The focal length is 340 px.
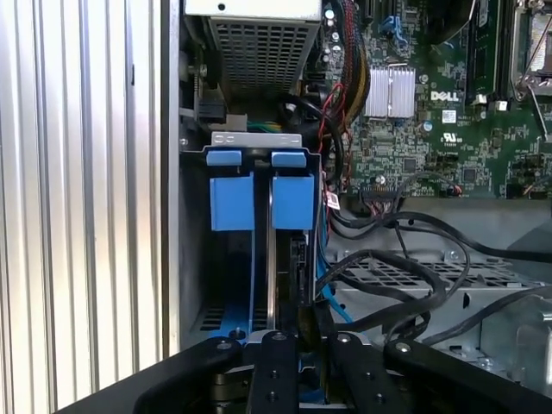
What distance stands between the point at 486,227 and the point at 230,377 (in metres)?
0.332

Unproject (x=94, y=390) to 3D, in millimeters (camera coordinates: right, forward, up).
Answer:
(-168, 313, -166)

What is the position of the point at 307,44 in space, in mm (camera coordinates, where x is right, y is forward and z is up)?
(17, 181, 89)

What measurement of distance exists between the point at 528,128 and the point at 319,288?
0.889 ft

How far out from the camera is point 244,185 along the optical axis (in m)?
0.170

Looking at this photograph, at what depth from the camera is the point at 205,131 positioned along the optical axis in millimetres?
187

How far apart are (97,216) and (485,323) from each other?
32.3cm

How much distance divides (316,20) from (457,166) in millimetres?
228

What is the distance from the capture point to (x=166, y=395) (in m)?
0.083

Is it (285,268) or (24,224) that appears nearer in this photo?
(285,268)

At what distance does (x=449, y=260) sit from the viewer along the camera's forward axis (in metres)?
0.331

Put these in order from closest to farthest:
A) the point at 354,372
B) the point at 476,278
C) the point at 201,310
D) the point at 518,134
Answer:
1. the point at 354,372
2. the point at 201,310
3. the point at 476,278
4. the point at 518,134

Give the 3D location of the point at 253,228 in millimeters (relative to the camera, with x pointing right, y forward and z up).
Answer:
(-11, 172, -8)

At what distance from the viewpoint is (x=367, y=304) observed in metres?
0.235

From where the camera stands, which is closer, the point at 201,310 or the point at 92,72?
the point at 201,310

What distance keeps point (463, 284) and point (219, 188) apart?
19.6 centimetres

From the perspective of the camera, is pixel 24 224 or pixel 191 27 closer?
pixel 191 27

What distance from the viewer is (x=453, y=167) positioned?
12.61 inches

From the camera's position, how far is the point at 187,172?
0.167m

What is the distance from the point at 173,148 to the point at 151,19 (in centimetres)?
21.4

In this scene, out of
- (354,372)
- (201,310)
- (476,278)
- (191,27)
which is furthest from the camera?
(476,278)

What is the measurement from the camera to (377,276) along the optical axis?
0.873 feet

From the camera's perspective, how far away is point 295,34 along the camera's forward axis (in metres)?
0.169
